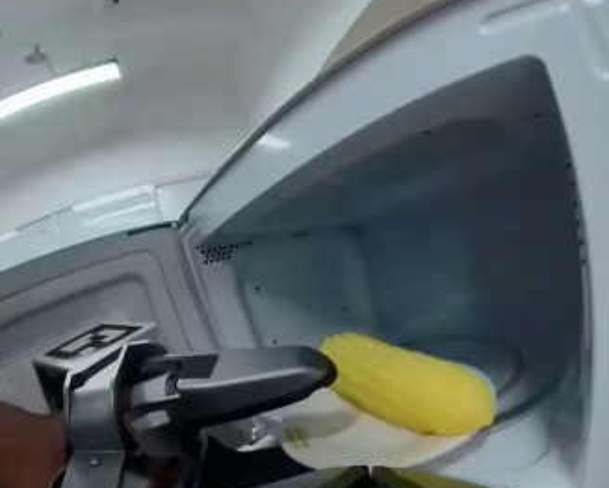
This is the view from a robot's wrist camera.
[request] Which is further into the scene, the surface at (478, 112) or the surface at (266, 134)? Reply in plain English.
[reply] The surface at (266, 134) is farther.
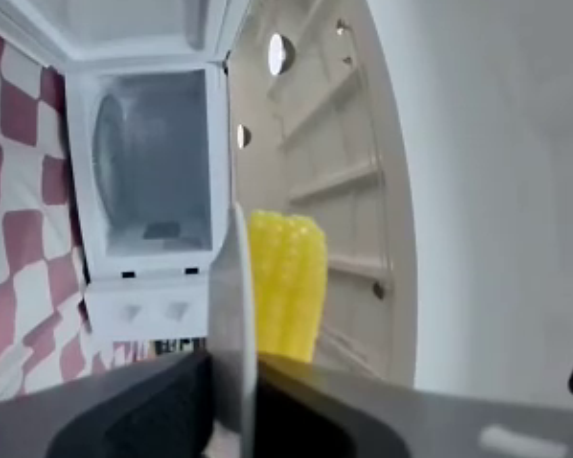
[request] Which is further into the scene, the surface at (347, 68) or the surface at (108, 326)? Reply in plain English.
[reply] The surface at (347, 68) is farther.
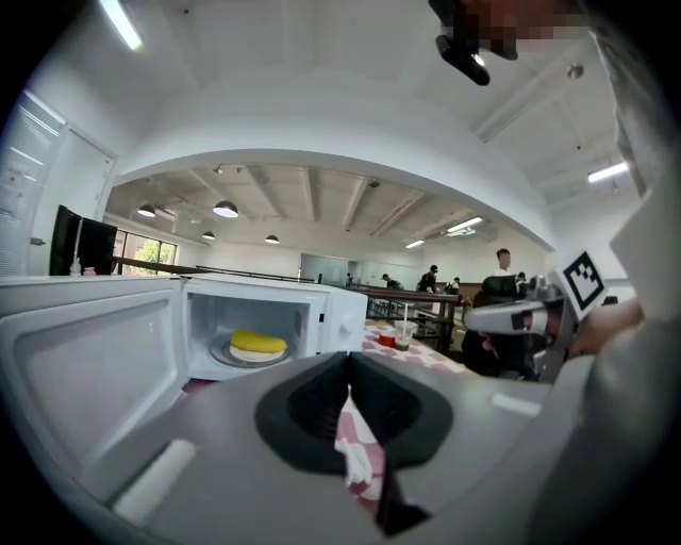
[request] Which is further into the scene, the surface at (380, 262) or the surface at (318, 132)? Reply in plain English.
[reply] The surface at (380, 262) is farther.
